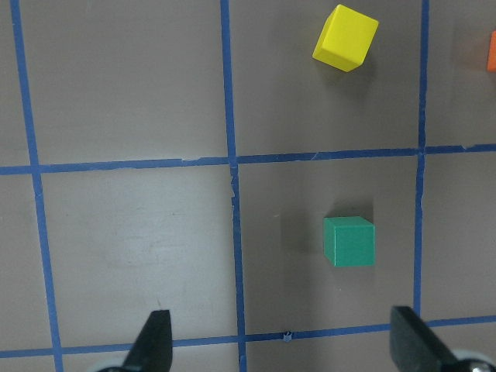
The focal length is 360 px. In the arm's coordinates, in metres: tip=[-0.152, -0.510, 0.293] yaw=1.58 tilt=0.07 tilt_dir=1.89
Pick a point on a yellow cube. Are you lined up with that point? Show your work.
Yellow cube: at (345, 37)
Going straight down, the gripper lands at: (246, 211)
Offset right in the image: about 0.108 m
Offset up in the image: about 0.196 m
Image right, in the arm's axes = (cos(yaw), sin(yaw)) = (cos(1.58), sin(1.58)) = (-0.009, 1.000)
Image up, in the arm's axes = (-sin(yaw), cos(yaw)) = (-1.000, -0.009)
Move = offset right * image right + offset up * image up = 0.108 * (-0.009, 1.000) + 0.196 * (-1.000, -0.009) = (-0.197, 0.106) m
Goal = tip + move = (-0.152, -0.510) + (-0.197, 0.106) = (-0.349, -0.404) m
Distance to move = sqrt((-0.197)^2 + 0.106^2) = 0.224 m
Lined up (within 0.02 m)? 0.224 >= 0.02, so no
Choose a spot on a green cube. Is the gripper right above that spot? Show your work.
Green cube: at (348, 241)
Going straight down, the gripper lands at: (246, 211)
Offset right in the image: about 0.116 m
Offset up in the image: about -0.030 m
Image right, in the arm's axes = (cos(yaw), sin(yaw)) = (cos(1.58), sin(1.58)) = (-0.009, 1.000)
Image up, in the arm's axes = (-sin(yaw), cos(yaw)) = (-1.000, -0.009)
Move = offset right * image right + offset up * image up = 0.116 * (-0.009, 1.000) + (-0.030) * (-1.000, -0.009) = (0.029, 0.116) m
Goal = tip + move = (-0.152, -0.510) + (0.029, 0.116) = (-0.123, -0.394) m
Distance to move = sqrt(0.029^2 + 0.116^2) = 0.120 m
Lined up (within 0.02 m)? 0.120 >= 0.02, so no
